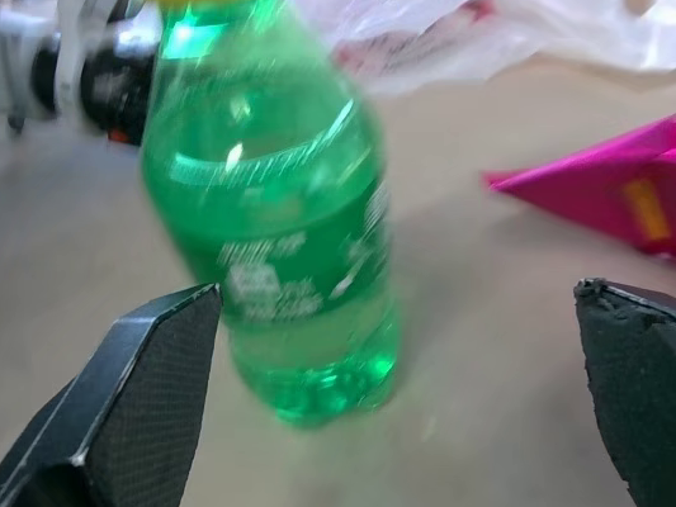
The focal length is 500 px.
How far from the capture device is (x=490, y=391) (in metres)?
0.172

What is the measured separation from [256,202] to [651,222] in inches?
6.60

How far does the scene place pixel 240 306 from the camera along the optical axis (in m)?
0.133

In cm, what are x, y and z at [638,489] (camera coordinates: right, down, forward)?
(4.7, 3.7, 7.5)

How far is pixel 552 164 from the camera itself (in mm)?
198

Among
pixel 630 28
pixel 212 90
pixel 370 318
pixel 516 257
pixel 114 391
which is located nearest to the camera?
pixel 114 391

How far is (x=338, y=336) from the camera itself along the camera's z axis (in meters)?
0.149

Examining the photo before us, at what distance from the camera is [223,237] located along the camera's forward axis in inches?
4.60

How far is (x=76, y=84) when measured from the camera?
0.283 metres

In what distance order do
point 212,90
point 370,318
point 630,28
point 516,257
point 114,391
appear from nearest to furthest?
point 114,391, point 212,90, point 370,318, point 516,257, point 630,28

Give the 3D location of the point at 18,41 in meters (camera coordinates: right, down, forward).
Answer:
(-0.190, -0.126, 0.298)

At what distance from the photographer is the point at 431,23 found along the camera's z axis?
0.353m

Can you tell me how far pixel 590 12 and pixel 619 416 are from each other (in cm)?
32.2

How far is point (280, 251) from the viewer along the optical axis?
11.9cm

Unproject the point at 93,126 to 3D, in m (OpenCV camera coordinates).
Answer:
(-0.145, -0.076, 0.297)

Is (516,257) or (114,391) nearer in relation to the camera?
(114,391)

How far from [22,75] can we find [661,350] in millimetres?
357

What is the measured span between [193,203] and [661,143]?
16.0cm

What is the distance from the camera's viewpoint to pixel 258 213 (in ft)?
0.375

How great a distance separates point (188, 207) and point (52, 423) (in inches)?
2.53

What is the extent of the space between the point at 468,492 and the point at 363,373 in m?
0.049

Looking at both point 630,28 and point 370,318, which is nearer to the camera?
point 370,318

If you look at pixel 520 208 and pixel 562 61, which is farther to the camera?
pixel 562 61
